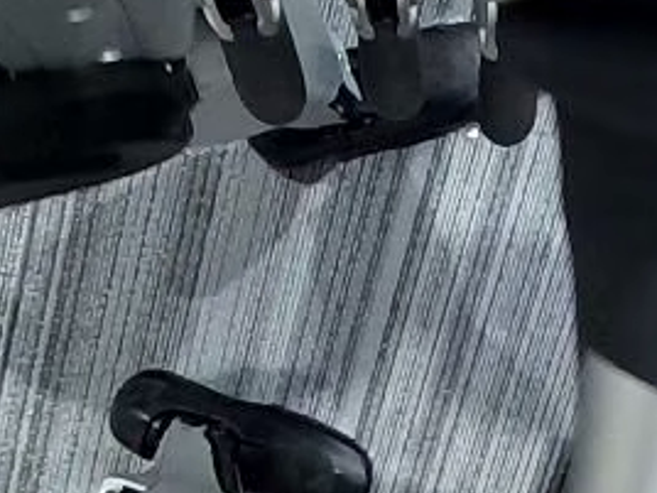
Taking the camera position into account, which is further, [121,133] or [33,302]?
[33,302]

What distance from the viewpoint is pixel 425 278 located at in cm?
59.5

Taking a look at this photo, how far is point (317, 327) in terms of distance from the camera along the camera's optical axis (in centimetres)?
60.7

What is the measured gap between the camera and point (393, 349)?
1.972 feet

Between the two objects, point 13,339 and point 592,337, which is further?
point 13,339

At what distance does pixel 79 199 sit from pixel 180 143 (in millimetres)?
393

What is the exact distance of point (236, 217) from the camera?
0.61m

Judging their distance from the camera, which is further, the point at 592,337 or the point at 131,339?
the point at 131,339

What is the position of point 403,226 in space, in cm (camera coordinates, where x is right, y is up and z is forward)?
(6.0, 1.5, 59.5)

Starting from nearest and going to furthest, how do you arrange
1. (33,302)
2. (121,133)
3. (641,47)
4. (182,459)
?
(641,47) < (121,133) < (182,459) < (33,302)

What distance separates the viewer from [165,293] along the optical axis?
617mm

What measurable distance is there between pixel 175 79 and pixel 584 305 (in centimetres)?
19.0

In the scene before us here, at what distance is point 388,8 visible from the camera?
0.17 metres

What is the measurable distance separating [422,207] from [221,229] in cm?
15.7

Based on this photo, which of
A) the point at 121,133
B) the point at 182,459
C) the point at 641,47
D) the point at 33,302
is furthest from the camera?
the point at 33,302

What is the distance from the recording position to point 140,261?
61.7 cm

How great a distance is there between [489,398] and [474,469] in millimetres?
63

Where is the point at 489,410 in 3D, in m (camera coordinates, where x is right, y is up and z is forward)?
(0.132, -0.136, 0.595)

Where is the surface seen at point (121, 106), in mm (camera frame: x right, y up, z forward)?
(-56, 38, 232)

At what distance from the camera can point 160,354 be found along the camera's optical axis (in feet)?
2.04

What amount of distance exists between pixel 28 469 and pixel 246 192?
0.925 ft

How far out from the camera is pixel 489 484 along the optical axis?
0.60 meters

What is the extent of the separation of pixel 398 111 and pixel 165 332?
0.45 metres
